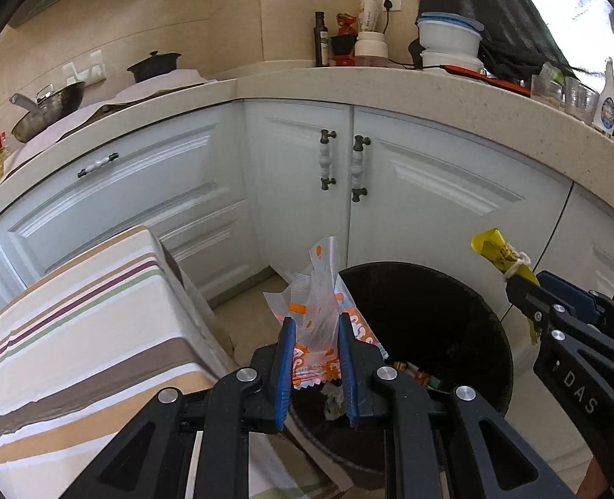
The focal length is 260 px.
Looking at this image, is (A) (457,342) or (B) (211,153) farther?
(B) (211,153)

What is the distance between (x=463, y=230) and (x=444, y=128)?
0.464 ft

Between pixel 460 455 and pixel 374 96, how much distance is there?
14.75 inches

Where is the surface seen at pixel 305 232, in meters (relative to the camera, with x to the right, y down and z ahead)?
(-0.003, -0.043, 0.666)

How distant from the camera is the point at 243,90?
1.834 feet

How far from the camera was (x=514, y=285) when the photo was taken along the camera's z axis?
0.379 ft

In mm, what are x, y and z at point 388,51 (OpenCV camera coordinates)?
(283, -718, 698)

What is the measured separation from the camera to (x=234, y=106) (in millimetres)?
613

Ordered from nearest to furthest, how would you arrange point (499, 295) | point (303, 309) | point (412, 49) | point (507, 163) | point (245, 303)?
point (303, 309), point (507, 163), point (499, 295), point (412, 49), point (245, 303)

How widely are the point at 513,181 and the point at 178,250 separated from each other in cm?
81.8

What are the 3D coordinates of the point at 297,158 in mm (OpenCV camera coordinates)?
(-23, -203, 552)

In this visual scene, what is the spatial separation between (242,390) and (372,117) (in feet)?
1.297

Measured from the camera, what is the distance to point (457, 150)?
10.70 inches

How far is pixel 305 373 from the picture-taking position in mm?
109

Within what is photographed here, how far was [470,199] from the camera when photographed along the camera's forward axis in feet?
0.945

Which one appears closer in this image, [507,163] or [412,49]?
[507,163]

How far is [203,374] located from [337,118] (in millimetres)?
419

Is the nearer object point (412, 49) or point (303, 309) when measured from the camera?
point (303, 309)

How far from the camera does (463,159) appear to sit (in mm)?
270

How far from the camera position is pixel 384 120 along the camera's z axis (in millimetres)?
340

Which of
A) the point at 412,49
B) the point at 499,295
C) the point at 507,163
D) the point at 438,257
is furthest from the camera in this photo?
the point at 412,49

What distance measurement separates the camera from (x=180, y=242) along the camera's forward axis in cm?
72.3

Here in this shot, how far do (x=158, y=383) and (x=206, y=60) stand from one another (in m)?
1.264
